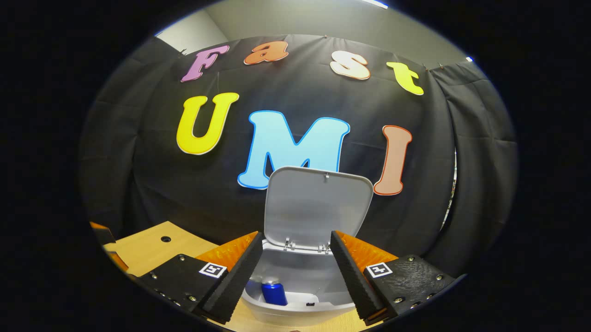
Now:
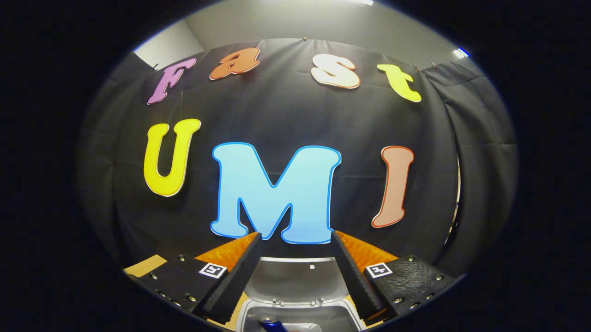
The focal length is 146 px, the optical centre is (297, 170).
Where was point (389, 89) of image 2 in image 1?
[394, 82]
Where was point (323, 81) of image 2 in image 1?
[339, 72]
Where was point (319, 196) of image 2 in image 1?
[331, 155]
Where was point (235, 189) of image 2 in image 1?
[265, 145]
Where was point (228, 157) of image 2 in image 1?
[262, 120]
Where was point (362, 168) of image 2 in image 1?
[366, 139]
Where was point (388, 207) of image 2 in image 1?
[387, 177]
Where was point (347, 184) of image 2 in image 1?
[354, 149]
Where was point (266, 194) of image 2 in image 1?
[290, 150]
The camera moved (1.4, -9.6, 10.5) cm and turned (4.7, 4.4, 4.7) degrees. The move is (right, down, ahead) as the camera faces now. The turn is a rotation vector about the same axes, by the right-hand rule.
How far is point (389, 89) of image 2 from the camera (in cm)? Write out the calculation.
In image 1: (394, 82)
Lens distortion: too large to triangulate
Depth by eye ≈ 40.6 cm
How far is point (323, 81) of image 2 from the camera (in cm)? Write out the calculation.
In image 1: (339, 72)
Lens distortion: too large to triangulate
Depth by eye ≈ 39.8 cm
